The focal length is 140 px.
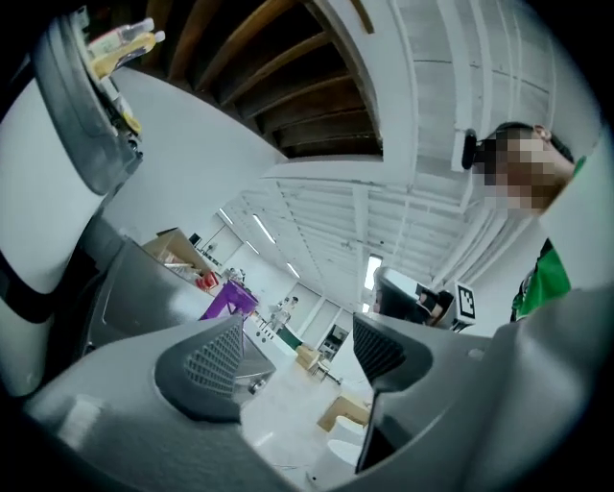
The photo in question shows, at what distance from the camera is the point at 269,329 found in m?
3.117

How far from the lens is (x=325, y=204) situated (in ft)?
7.697

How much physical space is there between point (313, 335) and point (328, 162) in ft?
20.886

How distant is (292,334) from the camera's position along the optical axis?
5.170 meters

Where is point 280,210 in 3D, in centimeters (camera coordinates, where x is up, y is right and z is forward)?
(77.6, -56.6, 327.3)

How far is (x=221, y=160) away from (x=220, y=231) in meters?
6.073

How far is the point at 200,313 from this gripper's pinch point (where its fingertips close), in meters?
0.599

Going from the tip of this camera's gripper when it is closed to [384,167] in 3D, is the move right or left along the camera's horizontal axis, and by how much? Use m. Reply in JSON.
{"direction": "right", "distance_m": 0.691}

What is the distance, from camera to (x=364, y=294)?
4.197 metres

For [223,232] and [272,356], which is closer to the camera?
[272,356]

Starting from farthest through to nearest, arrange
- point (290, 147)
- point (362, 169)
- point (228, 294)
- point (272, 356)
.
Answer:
1. point (272, 356)
2. point (290, 147)
3. point (362, 169)
4. point (228, 294)

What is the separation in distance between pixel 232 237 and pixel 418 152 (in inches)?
297.25

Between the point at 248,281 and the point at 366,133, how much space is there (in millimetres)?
6923

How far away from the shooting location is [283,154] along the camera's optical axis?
69.56 inches

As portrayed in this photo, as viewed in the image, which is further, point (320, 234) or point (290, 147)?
point (320, 234)

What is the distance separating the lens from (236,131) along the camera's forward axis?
1.242 metres

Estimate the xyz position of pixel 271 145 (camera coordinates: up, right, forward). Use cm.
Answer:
(124.6, -41.7, 160.0)

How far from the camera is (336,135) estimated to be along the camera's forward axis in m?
1.142

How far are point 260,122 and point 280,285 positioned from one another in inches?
259.77

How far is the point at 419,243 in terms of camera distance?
1752 millimetres

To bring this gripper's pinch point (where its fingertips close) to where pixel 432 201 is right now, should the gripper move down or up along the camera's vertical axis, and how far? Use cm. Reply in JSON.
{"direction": "up", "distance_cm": 42.1}

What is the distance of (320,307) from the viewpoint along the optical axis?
6.271 m

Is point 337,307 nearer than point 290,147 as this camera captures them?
No

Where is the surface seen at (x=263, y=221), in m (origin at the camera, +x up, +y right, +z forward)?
(0.753, -1.366, 4.611)

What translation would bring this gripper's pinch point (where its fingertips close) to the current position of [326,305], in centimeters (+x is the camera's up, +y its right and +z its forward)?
(-271.5, 97.2, 619.5)

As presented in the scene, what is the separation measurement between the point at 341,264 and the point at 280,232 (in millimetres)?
2061

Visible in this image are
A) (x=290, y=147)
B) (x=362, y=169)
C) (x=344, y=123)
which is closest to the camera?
(x=344, y=123)
